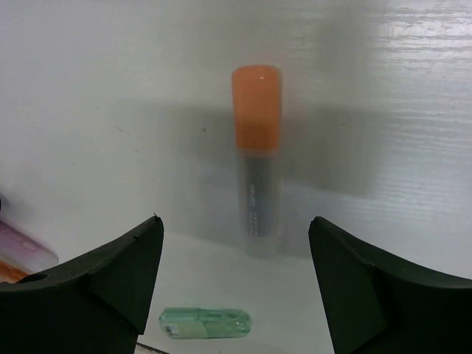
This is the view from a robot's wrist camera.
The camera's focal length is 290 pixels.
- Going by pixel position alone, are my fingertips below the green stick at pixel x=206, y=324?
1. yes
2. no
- 2. no
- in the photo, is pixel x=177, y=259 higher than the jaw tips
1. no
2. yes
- 1. no
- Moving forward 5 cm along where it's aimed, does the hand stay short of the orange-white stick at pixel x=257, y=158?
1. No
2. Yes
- 1. No
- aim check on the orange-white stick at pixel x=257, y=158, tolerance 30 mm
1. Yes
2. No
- 1. Yes
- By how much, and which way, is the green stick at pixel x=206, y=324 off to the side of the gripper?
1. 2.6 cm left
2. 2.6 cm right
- 1. 2.6 cm left
